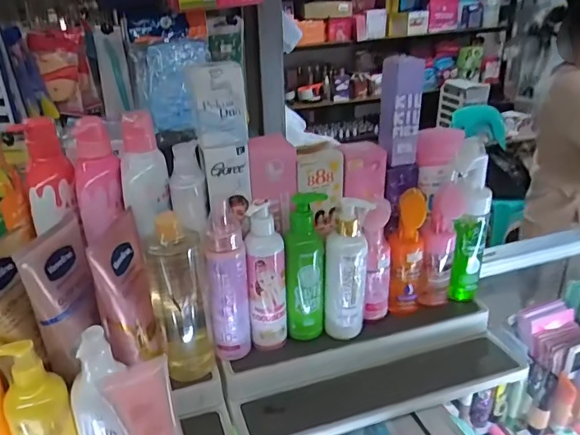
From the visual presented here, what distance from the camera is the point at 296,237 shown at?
1.856ft

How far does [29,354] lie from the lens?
431mm

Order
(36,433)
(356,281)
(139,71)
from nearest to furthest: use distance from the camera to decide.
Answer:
(36,433)
(356,281)
(139,71)

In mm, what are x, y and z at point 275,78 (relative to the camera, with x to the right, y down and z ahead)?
(-30, -271, 945)

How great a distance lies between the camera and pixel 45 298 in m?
0.457

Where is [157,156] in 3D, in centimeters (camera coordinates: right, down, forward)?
(-14.7, -6.8, 53.1)

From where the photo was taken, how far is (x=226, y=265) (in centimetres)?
53.8

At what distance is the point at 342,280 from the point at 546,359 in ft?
1.715

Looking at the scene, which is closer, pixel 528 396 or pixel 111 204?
pixel 111 204

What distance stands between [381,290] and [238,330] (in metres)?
0.197

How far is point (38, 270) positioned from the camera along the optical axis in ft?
1.470

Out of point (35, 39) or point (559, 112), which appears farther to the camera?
point (559, 112)

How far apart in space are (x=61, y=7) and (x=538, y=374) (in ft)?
3.512

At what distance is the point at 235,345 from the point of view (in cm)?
57.7

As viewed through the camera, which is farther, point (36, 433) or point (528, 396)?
point (528, 396)

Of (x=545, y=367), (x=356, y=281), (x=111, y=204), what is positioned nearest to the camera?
(x=111, y=204)

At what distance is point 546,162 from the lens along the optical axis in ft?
4.734

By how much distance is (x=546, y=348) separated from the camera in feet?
2.907

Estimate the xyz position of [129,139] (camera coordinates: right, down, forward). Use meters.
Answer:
(-0.174, -0.084, 0.514)

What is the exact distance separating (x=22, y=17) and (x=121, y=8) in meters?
0.193

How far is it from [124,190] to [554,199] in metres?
1.331

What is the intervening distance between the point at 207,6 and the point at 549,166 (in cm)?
112.4

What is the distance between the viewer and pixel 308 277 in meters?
0.586
